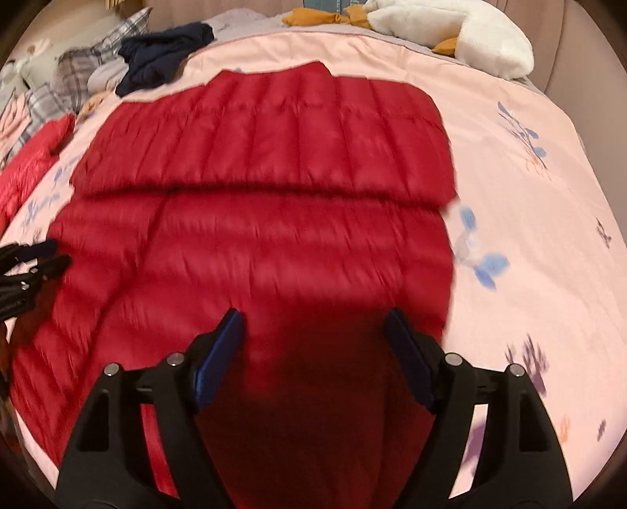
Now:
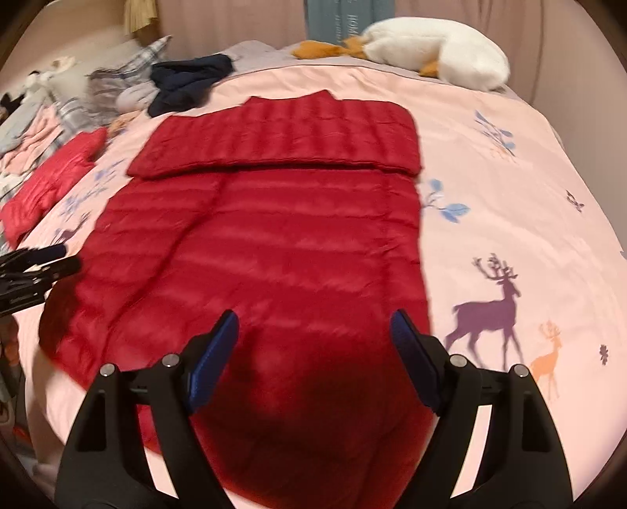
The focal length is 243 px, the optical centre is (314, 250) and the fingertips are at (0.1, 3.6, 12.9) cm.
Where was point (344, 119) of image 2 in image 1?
[341, 107]
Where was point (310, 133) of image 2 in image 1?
[286, 135]
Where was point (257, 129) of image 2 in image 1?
[209, 126]
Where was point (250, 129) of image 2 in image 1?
[199, 126]
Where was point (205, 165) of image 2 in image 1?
[136, 188]
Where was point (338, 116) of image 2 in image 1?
[333, 101]
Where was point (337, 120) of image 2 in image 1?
[331, 108]
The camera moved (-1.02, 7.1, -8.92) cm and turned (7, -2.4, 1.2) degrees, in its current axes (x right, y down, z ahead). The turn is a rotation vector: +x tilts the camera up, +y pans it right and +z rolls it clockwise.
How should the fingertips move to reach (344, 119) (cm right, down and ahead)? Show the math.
Same point in image 1: (341, 107)
Lens distortion: too large to triangulate
Estimated depth ≈ 26.9 cm
Right of the camera ≈ 3.7 cm
Down from the camera ≈ -16.4 cm
Offset = (right, down, depth) − fingertips = (3.7, -16.4, 26.9) − (0.1, 3.6, 12.9) = (3.6, -20.0, 14.0) cm
Between the fingers? no
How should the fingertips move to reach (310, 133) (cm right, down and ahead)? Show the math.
Same point in image 1: (286, 135)
Lens distortion: too large to triangulate
Estimated depth ≈ 25.5 cm
Right of the camera ≈ -0.5 cm
Down from the camera ≈ -13.4 cm
Offset = (right, down, depth) − fingertips = (-0.5, -13.4, 25.5) − (0.1, 3.6, 12.9) = (-0.6, -17.0, 12.6) cm
Between the fingers? no
